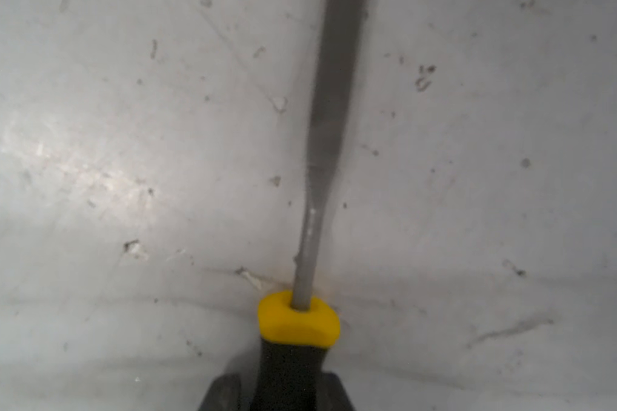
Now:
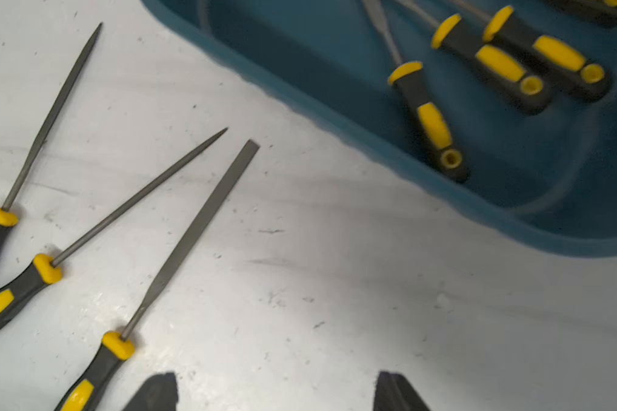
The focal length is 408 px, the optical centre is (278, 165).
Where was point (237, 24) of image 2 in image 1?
out of view
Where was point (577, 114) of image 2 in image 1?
out of view
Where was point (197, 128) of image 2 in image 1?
out of view
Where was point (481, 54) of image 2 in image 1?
out of view
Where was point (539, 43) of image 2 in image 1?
out of view
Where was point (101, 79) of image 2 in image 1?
out of view
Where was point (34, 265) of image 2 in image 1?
out of view
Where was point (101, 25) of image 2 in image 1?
out of view
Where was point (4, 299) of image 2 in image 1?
out of view
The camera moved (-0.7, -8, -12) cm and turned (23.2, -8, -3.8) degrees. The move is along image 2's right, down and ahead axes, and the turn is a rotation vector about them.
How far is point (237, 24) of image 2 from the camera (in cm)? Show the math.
Same point in image 1: out of view, so can't triangulate
Estimated depth ≈ 23.7 cm
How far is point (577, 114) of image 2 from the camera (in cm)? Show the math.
Same point in image 1: out of view, so can't triangulate
Estimated depth ≈ 20.2 cm
